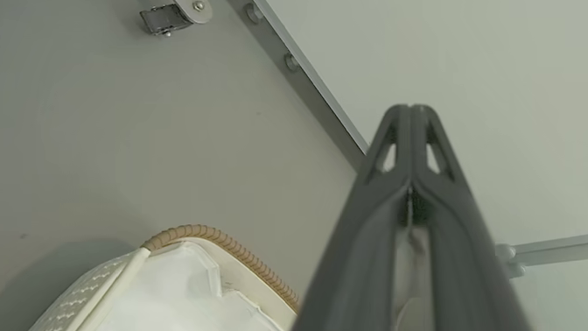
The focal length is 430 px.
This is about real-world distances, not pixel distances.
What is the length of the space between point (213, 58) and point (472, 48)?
0.402 metres

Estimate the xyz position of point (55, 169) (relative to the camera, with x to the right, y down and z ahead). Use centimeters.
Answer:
(-24.3, 0.1, 51.1)

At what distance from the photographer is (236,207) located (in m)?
0.668

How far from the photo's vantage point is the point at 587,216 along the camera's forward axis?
2.421 feet

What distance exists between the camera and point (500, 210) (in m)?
0.808

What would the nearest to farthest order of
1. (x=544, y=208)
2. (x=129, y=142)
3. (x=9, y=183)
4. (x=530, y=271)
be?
1. (x=9, y=183)
2. (x=129, y=142)
3. (x=544, y=208)
4. (x=530, y=271)

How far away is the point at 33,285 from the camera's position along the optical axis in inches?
19.01

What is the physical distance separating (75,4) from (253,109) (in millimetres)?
283

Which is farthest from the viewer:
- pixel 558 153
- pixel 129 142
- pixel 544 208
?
pixel 544 208

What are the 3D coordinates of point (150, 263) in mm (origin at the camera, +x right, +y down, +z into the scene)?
(-127, 87, 446)

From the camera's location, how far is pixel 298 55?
72.5cm

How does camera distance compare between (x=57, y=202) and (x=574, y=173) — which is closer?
(x=57, y=202)

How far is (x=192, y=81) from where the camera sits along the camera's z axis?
2.143 feet

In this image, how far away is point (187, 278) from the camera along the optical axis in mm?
479

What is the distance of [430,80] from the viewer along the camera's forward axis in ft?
2.165

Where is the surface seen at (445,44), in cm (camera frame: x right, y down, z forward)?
(22.8, -18.3, 60.3)

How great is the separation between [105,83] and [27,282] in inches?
8.83

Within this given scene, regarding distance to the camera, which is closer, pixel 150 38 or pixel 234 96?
pixel 150 38

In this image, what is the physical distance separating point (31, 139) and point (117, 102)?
10.1cm

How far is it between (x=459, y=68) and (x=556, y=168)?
269 millimetres

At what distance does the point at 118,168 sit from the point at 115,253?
9.5 cm

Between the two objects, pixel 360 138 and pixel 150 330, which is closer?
pixel 150 330

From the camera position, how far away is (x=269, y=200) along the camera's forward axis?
71.4 centimetres
